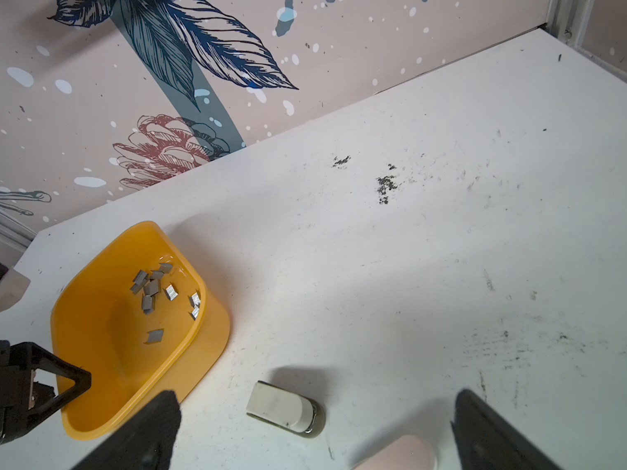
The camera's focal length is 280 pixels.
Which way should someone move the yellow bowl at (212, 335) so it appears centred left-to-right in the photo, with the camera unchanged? right
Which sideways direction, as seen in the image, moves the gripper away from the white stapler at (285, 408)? right
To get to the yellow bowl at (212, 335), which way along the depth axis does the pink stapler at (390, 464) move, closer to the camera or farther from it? farther
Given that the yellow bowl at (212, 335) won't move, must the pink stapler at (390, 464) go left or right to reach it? left
